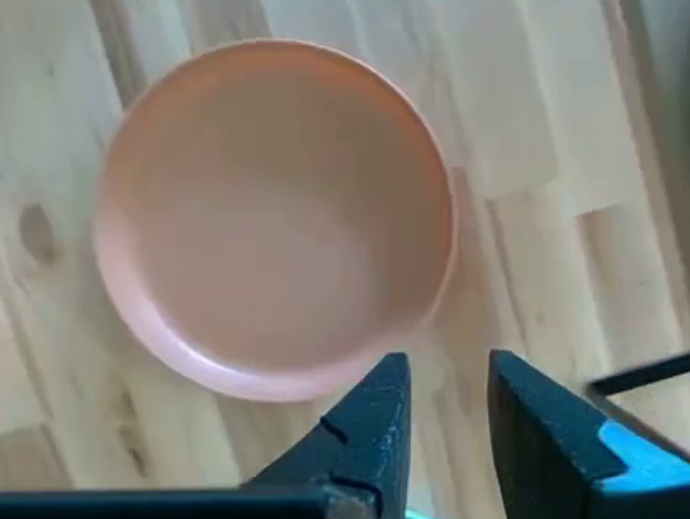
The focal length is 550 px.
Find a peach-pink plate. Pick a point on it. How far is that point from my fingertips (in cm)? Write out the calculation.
Where the fingertips would meet: at (454, 376), depth ~ 10.9 cm
Peach-pink plate: at (273, 214), depth ~ 30.1 cm
Ahead = object depth - fingertip depth = 30.1 - 10.9 = 19.2 cm
Right of the fingertips ~ -8.1 cm
Down from the fingertips ~ -5.6 cm
Distance = sqrt(ahead**2 + right**2 + down**2) = sqrt(19.2**2 + (-8.1)**2 + (-5.6)**2) = 21.6 cm
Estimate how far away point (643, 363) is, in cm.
31.7
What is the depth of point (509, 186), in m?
0.306
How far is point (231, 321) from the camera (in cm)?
30.4
